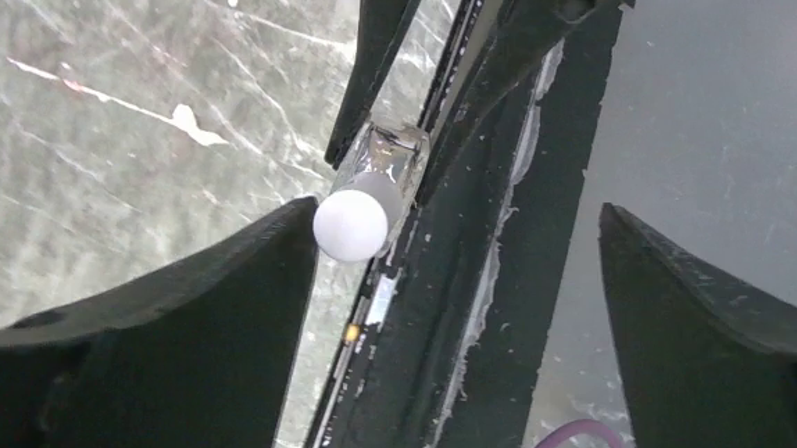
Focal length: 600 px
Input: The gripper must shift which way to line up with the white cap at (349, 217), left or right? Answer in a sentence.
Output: For the white cap at (349, 217), it's left.
